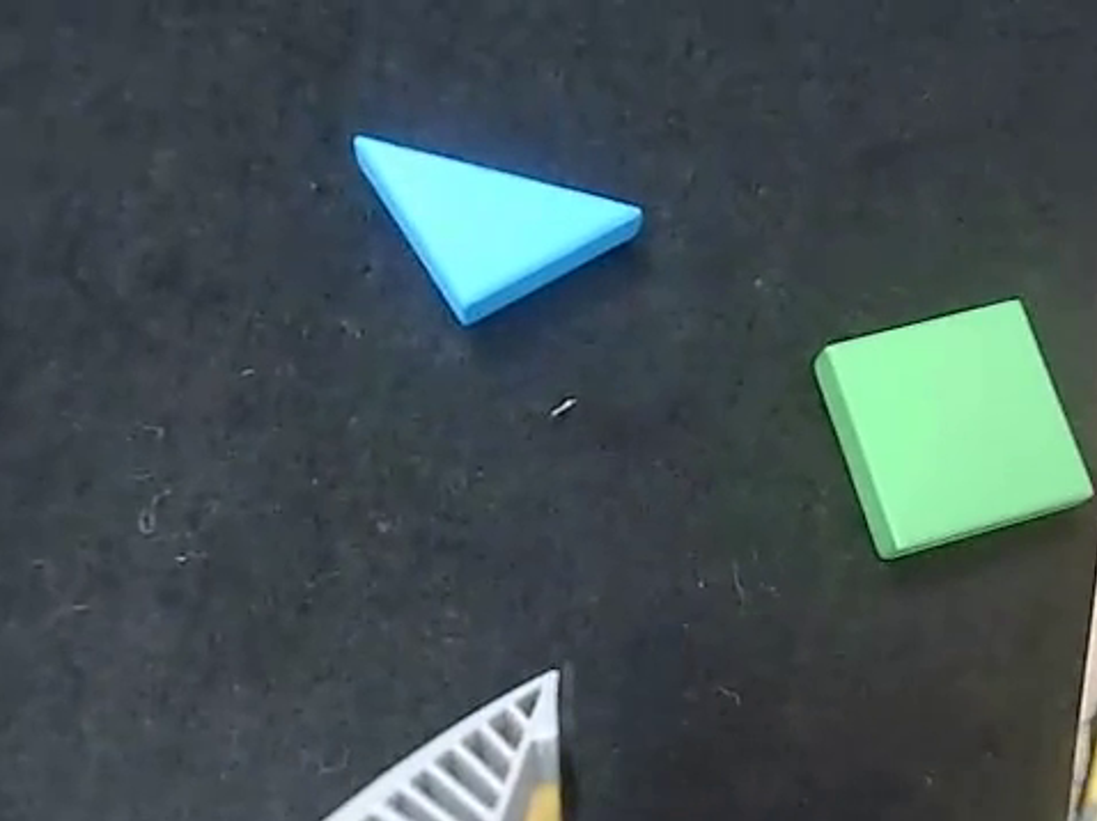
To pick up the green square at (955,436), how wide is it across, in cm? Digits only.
3.6
